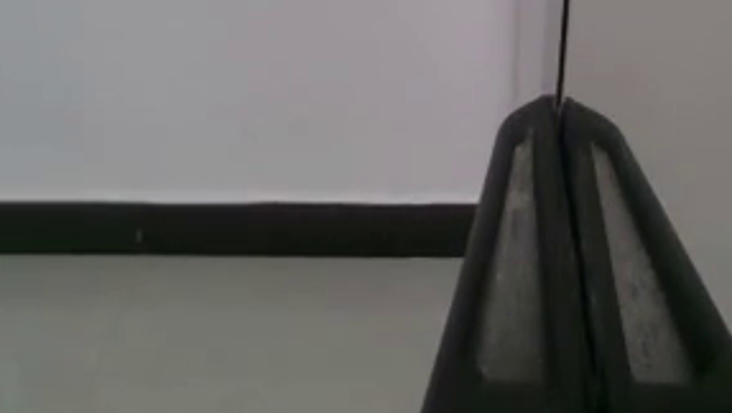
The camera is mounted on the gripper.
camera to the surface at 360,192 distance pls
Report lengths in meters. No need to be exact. Approx. 0.75 m.
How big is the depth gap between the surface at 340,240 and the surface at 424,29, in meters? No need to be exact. Approx. 0.13 m.
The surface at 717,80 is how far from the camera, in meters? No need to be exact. Approx. 0.39 m.
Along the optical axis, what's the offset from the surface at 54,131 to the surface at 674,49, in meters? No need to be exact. Approx. -0.36 m.
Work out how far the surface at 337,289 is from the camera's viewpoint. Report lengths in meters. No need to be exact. Approx. 0.76 m.
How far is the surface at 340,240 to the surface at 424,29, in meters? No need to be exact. Approx. 0.22 m.
